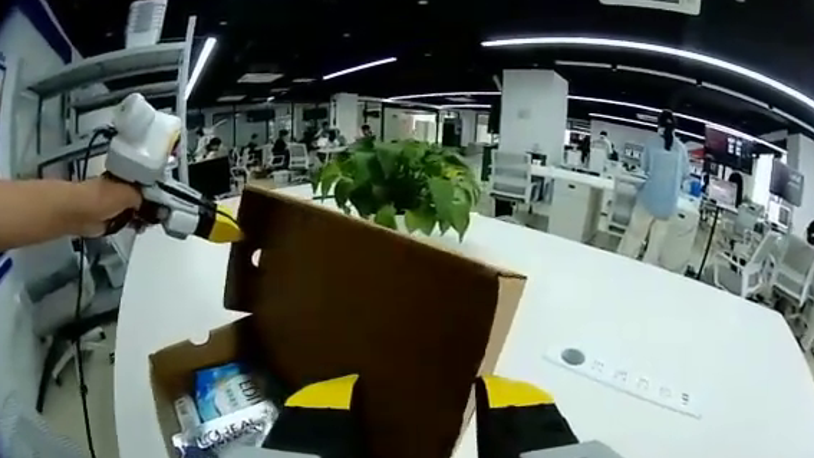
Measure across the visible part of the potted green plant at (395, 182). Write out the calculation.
True size ≈ 34.9 cm
Edges: (323, 167), (475, 200)
Apparent size = √((475 - 323)² + (200 - 167)²) = 156 px
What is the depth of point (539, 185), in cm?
325.1
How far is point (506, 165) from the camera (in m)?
3.228
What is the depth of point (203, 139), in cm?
462.9
